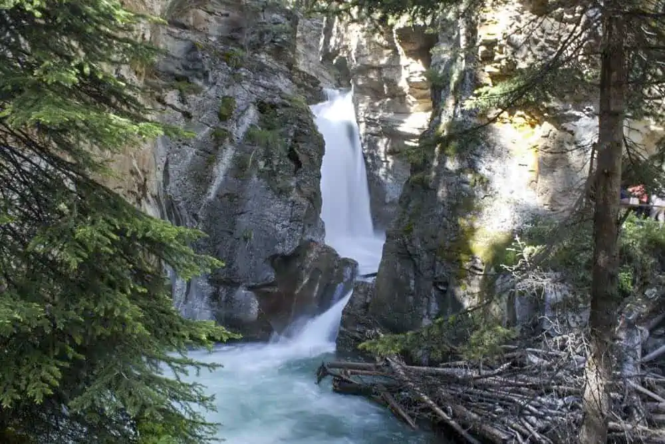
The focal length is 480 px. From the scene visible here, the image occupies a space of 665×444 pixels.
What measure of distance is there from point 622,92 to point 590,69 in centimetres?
229

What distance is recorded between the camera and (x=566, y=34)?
11203 mm

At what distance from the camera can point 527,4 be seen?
1141 cm

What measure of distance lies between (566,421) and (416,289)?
7.26m

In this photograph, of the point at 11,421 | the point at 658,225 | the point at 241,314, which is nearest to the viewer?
the point at 11,421

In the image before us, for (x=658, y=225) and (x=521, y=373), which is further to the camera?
(x=658, y=225)

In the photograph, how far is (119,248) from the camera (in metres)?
3.97

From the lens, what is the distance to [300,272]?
624 inches

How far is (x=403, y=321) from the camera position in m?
12.8

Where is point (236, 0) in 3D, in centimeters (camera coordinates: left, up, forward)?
(389, 893, 1933)

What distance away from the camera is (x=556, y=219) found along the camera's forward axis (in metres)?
10.9

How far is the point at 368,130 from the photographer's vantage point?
80.2 ft

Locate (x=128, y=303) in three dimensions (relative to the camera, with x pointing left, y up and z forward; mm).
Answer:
(1417, -567, 3309)

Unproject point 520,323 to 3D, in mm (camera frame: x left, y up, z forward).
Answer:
(-3801, -2059, 9664)

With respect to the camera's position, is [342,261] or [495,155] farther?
[342,261]

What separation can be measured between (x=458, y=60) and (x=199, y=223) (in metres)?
9.22

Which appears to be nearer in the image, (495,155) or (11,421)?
(11,421)

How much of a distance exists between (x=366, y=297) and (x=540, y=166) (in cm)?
606

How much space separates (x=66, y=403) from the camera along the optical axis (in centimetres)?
364

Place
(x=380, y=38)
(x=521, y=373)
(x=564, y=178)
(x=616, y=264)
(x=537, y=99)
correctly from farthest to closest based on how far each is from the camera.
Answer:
(x=380, y=38) > (x=564, y=178) > (x=521, y=373) > (x=537, y=99) > (x=616, y=264)

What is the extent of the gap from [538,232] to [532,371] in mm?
4314

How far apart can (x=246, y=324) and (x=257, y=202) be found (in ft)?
13.2

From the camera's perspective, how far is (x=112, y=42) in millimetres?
3947
